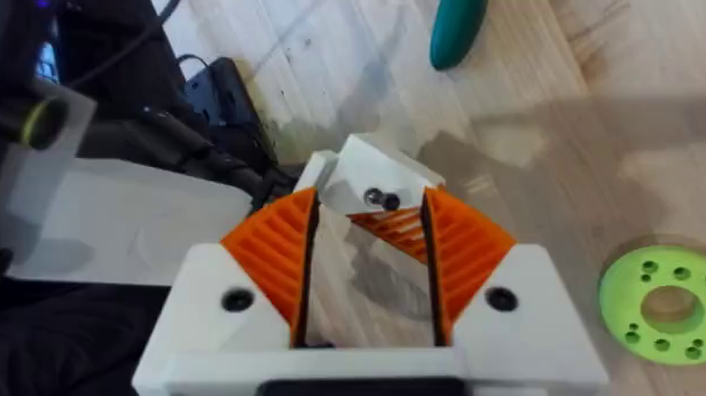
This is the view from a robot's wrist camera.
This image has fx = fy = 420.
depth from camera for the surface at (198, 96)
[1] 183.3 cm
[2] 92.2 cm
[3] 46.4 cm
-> [3] 46.4 cm
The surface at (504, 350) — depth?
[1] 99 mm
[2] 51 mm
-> [1] 99 mm
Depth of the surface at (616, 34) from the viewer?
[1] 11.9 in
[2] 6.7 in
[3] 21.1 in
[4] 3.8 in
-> [1] 11.9 in
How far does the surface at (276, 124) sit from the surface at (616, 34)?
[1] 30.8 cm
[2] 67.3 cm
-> [1] 30.8 cm
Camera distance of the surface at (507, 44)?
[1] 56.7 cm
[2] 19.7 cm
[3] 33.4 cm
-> [3] 33.4 cm
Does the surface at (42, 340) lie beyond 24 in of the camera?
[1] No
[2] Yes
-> [2] Yes
